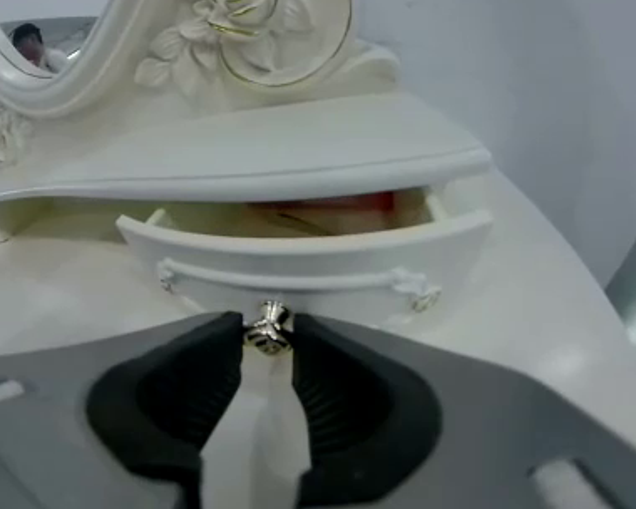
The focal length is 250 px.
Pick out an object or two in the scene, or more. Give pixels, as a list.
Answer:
- small drawer [302, 251]

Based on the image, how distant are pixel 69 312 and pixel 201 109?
225mm

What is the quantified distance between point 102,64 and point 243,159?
8.72 inches

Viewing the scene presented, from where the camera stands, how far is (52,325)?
0.15 m

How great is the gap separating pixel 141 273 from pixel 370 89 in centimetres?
25.5

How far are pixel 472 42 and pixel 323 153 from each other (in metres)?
0.22

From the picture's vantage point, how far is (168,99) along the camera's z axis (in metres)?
0.19

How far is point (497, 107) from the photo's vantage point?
21.3 cm

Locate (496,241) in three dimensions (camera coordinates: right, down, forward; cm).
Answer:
(14.1, -0.4, 18.8)

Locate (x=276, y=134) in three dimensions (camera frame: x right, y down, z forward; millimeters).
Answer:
(-23, -70, 136)

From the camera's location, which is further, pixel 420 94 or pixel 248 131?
pixel 420 94

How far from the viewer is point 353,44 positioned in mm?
156

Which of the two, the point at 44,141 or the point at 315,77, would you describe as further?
the point at 44,141

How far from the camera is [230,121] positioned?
0.577 ft

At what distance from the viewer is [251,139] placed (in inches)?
5.27

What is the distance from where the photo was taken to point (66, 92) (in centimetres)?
15.9

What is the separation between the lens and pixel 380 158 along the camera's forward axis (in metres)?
0.10

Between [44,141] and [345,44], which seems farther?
[44,141]
